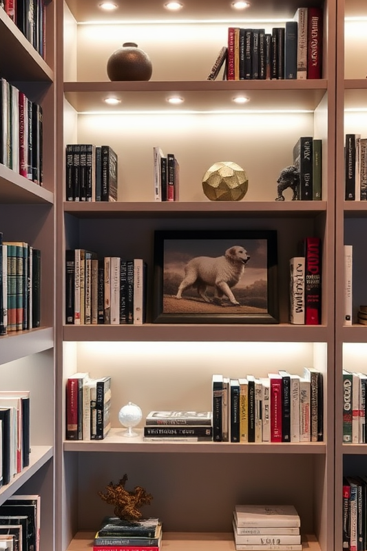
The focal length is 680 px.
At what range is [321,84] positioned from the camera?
2.44m

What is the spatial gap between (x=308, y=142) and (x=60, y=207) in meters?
0.93

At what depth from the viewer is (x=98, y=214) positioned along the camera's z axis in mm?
2654

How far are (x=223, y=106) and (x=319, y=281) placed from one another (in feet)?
2.56

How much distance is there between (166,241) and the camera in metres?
2.70

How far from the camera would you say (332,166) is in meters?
2.43

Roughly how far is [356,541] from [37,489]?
3.87 feet

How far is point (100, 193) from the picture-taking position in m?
2.56

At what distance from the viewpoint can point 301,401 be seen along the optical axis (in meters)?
2.45

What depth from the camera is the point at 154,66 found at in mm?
2813

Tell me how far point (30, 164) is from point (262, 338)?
992mm

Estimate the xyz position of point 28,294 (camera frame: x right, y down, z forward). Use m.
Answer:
(-0.51, 0.07, 2.26)

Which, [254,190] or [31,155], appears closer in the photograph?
[31,155]

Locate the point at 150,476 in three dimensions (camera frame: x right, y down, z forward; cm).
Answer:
(-13, 81, 272)

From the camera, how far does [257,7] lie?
8.57 feet

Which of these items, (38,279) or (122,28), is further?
(122,28)

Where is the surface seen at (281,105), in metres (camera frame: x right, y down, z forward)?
(0.38, -0.65, 2.67)

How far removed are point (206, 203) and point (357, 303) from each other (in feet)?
2.48

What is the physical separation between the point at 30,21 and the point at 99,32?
0.59 meters

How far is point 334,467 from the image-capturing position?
2365 mm
